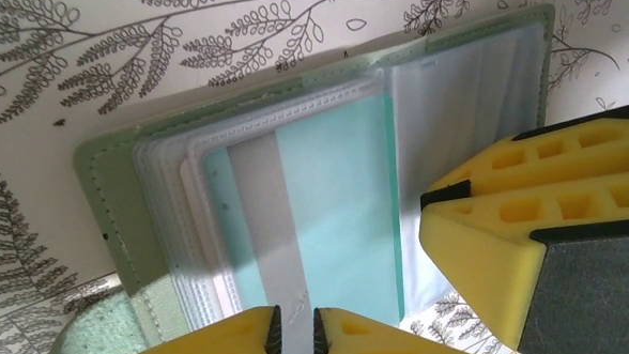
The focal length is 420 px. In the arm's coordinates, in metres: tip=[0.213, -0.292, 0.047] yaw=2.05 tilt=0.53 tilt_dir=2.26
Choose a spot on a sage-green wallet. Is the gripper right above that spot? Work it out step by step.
Sage-green wallet: pixel (269, 194)
Spot straight below the gripper: (253, 274)
Gap right in the image ≈ 0.006 m
Gap up in the image ≈ 0.023 m
Image right, in the arm's axes = (cos(yaw), sin(yaw)) = (cos(2.05), sin(2.05)) = (-0.461, 0.887)
Image up, in the arm's axes = (-sin(yaw), cos(yaw)) = (-0.887, -0.461)
Move = gap right × image right + gap up × image up = 0.006 × (-0.461, 0.887) + 0.023 × (-0.887, -0.461) = (-0.023, -0.005) m
Goal = tip + move = (0.213, -0.292) + (-0.023, -0.005) = (0.190, -0.297) m
Distance to move = √((-0.023)² + (-0.005)²) = 0.024 m
Lined up (within 0.02 m)? 0.024 ≥ 0.02, so no
